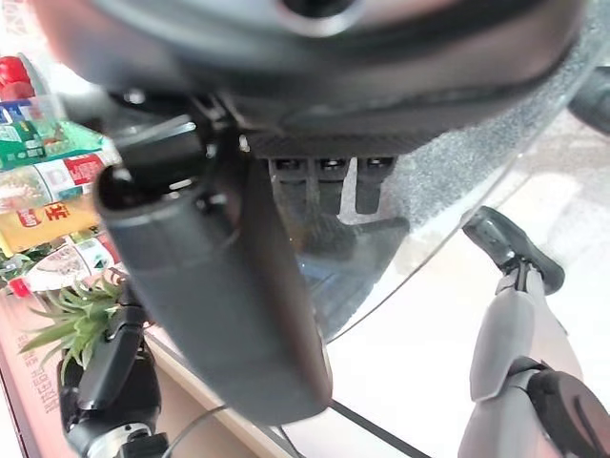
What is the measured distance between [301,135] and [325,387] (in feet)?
0.261

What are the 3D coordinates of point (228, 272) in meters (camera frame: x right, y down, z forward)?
(-0.015, 0.007, 0.058)

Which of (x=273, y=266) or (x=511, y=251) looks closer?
(x=273, y=266)

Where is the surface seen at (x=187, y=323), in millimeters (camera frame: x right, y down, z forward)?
(-26, 19, 64)

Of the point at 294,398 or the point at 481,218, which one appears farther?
the point at 481,218

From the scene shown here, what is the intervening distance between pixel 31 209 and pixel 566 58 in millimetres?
541

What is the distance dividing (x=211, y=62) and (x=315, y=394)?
9.0cm

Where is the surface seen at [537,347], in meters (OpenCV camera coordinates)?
(0.226, 0.107, 0.278)

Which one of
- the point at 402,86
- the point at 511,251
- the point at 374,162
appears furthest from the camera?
the point at 511,251

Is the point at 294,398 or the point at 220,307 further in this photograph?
the point at 294,398

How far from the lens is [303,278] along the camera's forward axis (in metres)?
0.085

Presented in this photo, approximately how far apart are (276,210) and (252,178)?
0.051 feet

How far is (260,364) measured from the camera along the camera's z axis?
74 millimetres

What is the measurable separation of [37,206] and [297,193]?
1.492 ft

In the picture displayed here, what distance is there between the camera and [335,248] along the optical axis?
257 mm

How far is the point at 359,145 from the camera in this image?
0.073m

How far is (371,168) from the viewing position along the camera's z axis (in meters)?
0.119

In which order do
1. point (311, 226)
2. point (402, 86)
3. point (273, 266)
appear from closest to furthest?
point (402, 86) → point (273, 266) → point (311, 226)

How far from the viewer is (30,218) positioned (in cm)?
39.3

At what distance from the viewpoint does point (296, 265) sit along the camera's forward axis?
81mm

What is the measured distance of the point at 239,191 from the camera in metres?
0.057

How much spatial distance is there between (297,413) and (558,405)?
0.222 metres

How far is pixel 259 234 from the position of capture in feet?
0.205
